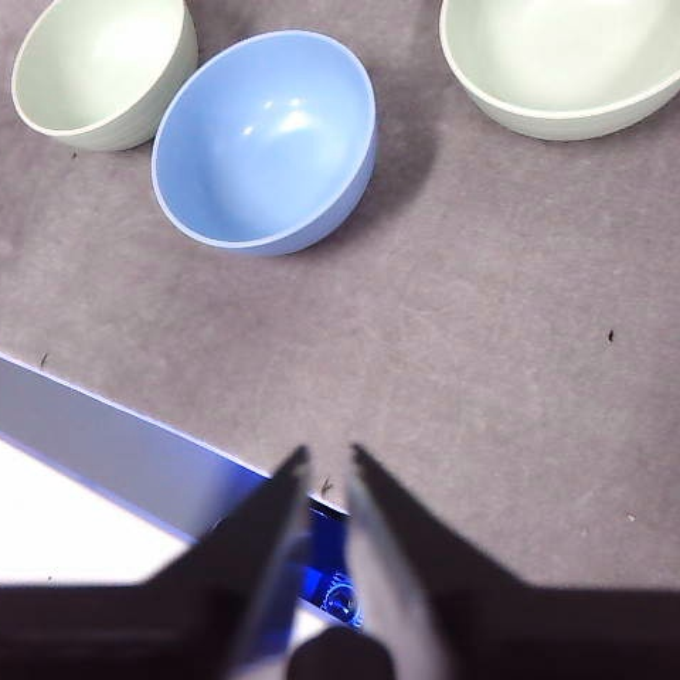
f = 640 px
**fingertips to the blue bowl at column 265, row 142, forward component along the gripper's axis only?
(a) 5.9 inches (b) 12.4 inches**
(b)

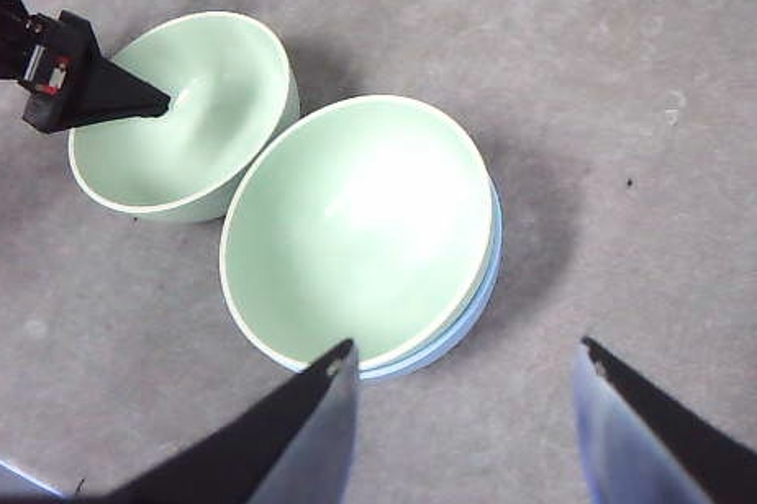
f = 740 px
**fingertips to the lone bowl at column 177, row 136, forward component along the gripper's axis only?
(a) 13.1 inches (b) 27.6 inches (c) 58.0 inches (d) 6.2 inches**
(a)

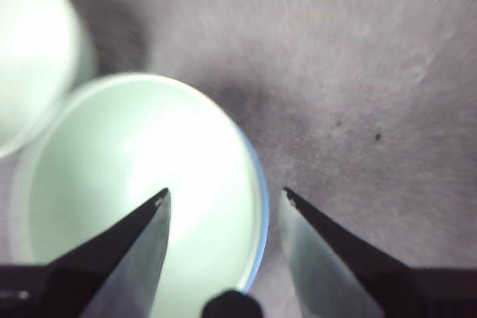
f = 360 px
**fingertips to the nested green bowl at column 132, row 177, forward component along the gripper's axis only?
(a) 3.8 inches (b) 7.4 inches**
(a)

